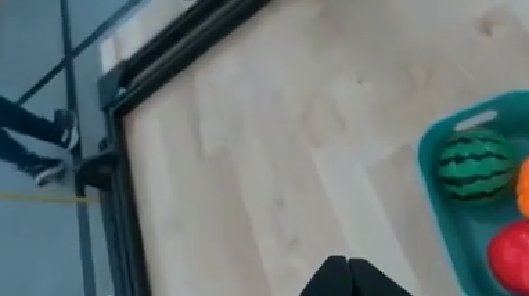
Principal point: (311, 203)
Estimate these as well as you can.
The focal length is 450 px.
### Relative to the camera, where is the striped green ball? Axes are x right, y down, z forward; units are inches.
(4.9, -1.3, 13.0)

